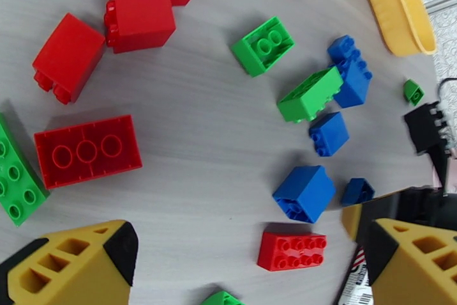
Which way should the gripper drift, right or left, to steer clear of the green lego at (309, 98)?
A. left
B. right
A
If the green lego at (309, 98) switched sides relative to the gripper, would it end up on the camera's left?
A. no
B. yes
B
